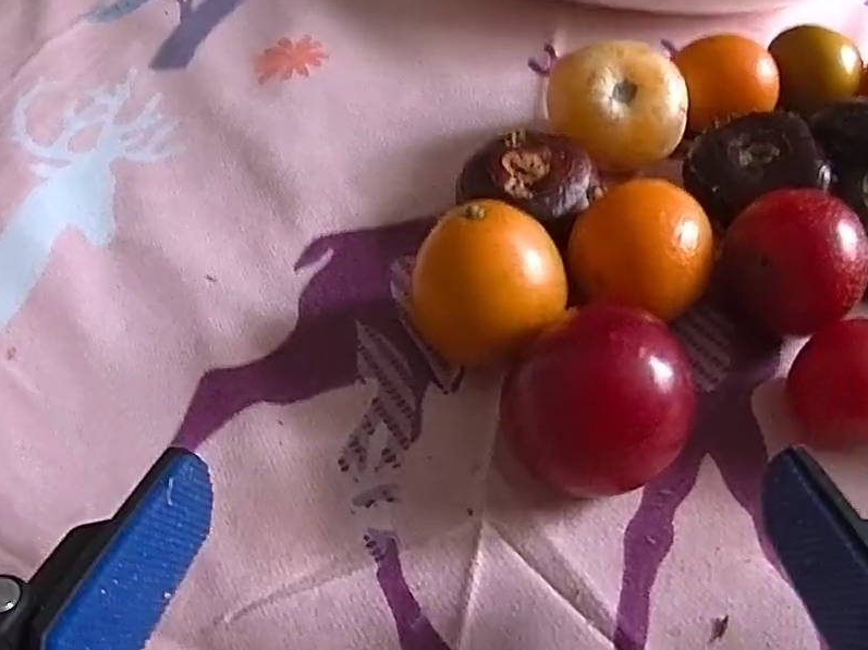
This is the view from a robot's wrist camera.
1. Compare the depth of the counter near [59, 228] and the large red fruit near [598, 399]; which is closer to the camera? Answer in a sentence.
Comparing the counter near [59, 228] and the large red fruit near [598, 399], the smaller distance from the camera belongs to the large red fruit.
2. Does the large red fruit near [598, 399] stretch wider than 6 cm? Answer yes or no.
No
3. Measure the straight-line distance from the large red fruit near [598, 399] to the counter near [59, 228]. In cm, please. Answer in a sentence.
The vector from the large red fruit near [598, 399] to the counter near [59, 228] has a length of 19.1 cm.
